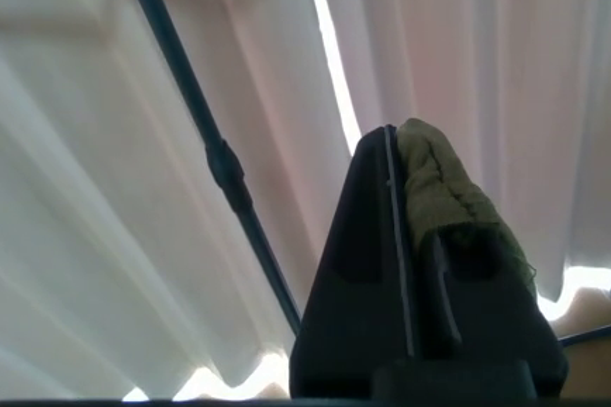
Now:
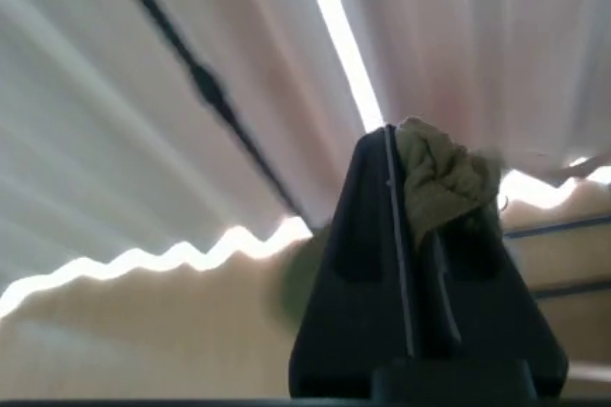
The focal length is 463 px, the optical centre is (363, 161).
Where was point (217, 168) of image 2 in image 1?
[195, 289]
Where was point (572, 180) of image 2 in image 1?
[570, 291]
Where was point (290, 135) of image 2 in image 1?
[282, 247]
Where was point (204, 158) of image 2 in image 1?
[183, 276]
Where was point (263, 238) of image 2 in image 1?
[236, 383]
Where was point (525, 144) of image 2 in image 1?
[525, 249]
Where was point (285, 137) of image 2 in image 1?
[276, 249]
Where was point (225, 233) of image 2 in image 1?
[193, 375]
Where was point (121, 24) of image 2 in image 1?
[116, 118]
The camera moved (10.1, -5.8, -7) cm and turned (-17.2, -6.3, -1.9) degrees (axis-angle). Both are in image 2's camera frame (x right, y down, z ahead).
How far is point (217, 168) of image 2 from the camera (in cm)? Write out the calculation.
Same point in image 1: (195, 289)
Lens distortion: small
With the camera's turn undone = (195, 289) rotated by (17.2, 6.3, 1.9) degrees = (254, 141)
Parallax in x = 254 - 217 = 37 px
Pixels from centre = 254 - 363 = -109 px
Depth = (focal length × move right - pixels from centre × move ahead) / parallax = (463 × 10.1 - (-109) × (-7)) / 37 = (4676.3 - 763) / 37 = 3913.3 / 37 = 105.8 cm
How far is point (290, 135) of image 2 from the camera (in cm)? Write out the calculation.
Same point in image 1: (282, 247)
Lens distortion: small
With the camera's turn undone = (282, 247) rotated by (17.2, 6.3, 1.9) degrees = (334, 105)
Parallax in x = 334 - 290 = 44 px
Pixels from centre = 334 - 363 = -29 px
Depth = (focal length × move right - pixels from centre × move ahead) / parallax = (463 × 10.1 - (-29) × (-7)) / 44 = (4676.3 - 203) / 44 = 4473.3 / 44 = 101.7 cm
